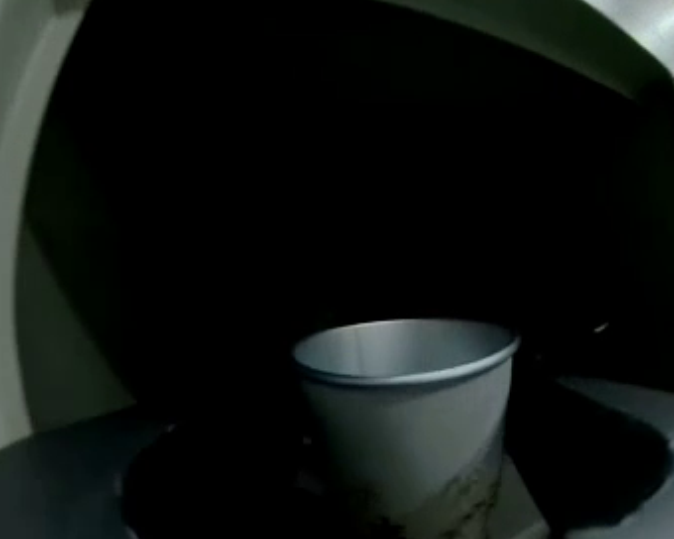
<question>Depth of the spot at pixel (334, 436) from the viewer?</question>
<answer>about 3.7 inches</answer>
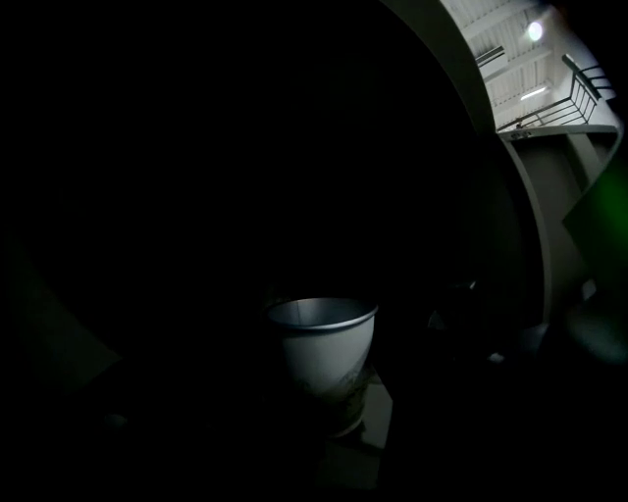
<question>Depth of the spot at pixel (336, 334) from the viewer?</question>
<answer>about 3.0 inches</answer>
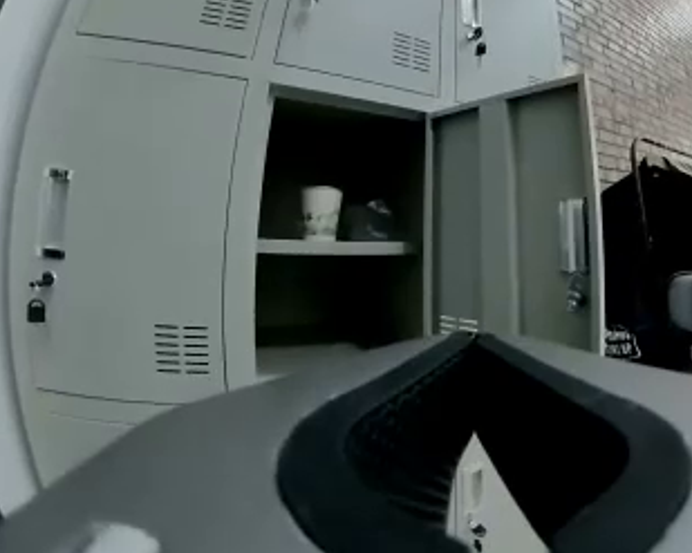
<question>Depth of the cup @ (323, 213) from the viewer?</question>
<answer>about 21.8 inches</answer>
